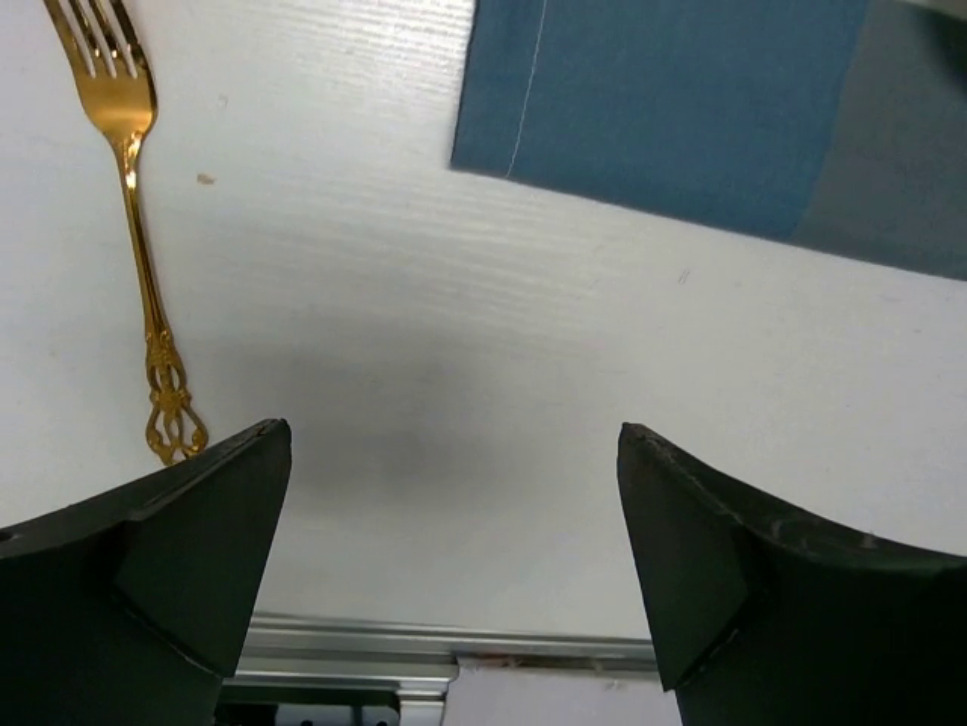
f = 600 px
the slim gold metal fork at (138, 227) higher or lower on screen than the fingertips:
higher
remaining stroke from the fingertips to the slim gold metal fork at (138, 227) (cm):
10
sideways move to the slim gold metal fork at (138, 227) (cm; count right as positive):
-12
